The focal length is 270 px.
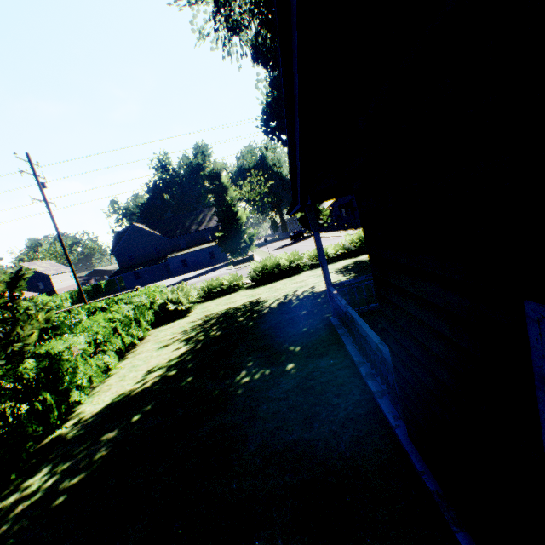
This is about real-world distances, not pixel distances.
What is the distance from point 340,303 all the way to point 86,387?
733 centimetres

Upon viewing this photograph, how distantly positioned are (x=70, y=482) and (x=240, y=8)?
17.4m

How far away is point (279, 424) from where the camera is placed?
4723mm

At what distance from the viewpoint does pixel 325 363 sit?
6266 millimetres

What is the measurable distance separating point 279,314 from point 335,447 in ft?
22.4

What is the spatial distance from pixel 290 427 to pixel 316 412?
1.68 feet

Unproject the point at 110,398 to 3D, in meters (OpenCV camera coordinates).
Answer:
(-4.47, 3.49, 7.51)

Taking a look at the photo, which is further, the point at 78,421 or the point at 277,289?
the point at 277,289

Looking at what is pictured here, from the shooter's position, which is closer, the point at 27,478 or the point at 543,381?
the point at 543,381

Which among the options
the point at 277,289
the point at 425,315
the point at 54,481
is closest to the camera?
the point at 425,315

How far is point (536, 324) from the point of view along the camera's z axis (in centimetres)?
112

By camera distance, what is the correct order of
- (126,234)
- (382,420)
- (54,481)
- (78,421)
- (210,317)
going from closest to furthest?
(382,420) → (54,481) → (78,421) → (210,317) → (126,234)

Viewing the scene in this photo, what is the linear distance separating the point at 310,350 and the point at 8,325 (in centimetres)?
794

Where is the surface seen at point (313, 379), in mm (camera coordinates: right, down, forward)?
(874, 2261, 5766)

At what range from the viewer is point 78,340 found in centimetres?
820

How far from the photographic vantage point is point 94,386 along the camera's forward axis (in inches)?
343

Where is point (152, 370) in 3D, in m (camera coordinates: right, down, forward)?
(-3.86, 3.12, 8.73)

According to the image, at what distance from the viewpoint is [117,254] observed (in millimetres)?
51156

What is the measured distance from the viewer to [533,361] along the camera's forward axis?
3.89 ft

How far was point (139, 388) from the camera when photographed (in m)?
7.64

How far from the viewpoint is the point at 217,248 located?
1924 inches

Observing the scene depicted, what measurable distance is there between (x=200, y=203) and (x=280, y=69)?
71.8 metres

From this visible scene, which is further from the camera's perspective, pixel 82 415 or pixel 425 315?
pixel 82 415
